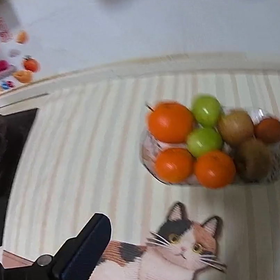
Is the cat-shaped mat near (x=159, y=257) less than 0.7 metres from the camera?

yes

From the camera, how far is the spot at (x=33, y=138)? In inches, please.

21 inches

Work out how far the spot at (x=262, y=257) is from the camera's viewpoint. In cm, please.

26 centimetres

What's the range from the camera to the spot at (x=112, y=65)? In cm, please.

54 centimetres

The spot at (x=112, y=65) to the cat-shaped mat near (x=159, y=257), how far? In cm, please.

46 centimetres

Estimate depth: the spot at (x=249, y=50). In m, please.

0.43 metres

